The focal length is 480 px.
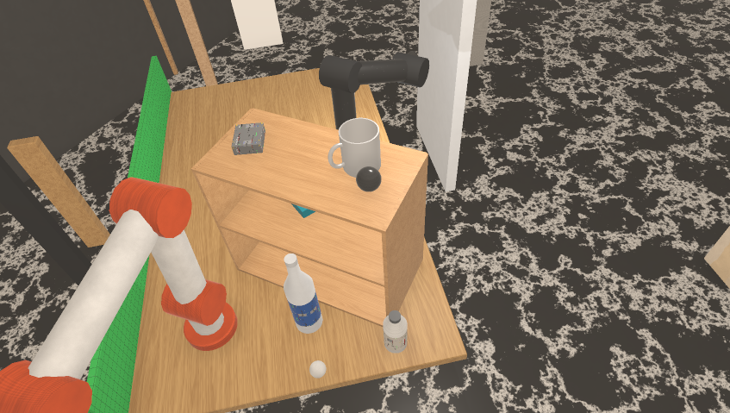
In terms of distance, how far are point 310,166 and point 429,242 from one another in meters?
1.515

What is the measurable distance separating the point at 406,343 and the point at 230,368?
471mm

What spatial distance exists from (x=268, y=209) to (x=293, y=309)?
0.294 meters

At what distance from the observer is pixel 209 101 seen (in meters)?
2.091

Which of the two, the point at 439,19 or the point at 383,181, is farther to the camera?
the point at 439,19

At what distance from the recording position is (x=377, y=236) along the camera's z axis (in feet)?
4.096

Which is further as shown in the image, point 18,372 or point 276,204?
point 276,204

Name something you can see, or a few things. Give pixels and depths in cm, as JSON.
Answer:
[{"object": "ball", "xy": [368, 178], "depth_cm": 102.5}, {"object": "mug", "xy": [358, 152], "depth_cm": 104.0}, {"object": "bottle", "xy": [302, 297], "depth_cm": 117.8}]

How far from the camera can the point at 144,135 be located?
66.86 inches

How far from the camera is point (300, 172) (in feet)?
3.682

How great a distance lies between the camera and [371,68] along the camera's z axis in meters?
1.385

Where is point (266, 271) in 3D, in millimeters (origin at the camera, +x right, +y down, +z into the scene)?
(-300, 198, 1454)

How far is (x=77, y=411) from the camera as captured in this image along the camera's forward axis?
2.666ft

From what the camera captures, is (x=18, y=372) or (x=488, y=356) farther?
(x=488, y=356)

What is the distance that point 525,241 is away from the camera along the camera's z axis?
8.231 ft

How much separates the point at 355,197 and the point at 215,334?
58.1 cm

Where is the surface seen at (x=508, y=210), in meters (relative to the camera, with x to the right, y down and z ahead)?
(0.805, 0.024, 2.658)

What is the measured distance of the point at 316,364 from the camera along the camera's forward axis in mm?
1211
